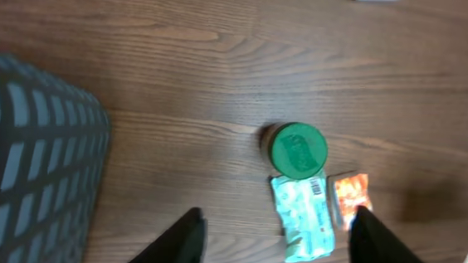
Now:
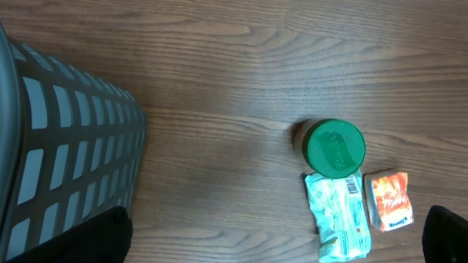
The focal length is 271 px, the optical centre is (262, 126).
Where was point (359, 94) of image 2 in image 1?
[322, 100]
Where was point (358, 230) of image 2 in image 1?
[322, 229]
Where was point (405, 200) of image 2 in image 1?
[365, 200]
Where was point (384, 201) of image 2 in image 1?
[346, 201]
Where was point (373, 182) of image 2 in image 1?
[336, 183]
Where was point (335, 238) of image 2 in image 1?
[300, 238]
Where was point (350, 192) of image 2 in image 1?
[314, 193]
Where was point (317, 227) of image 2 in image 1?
[283, 229]
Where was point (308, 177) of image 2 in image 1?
[274, 180]
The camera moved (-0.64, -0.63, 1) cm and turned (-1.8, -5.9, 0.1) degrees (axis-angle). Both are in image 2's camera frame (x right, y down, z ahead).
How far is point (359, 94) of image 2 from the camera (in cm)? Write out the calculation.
Match in image 1: (322, 100)
Lens distortion: small
Corrected for the turn = (322, 100) rotated by (1.8, 5.9, -0.1) degrees = (352, 90)
Disparity in x = 352 - 359 = -7 px, too small to triangulate
Depth by eye: about 37.9 cm
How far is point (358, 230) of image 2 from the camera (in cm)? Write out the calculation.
Match in image 1: (322, 229)
Lens distortion: small
Corrected for the turn = (322, 229) rotated by (1.8, 5.9, -0.1) degrees = (351, 222)
Disparity in y = 222 - 230 = -8 px, too small to triangulate
Depth by eye: about 35.1 cm
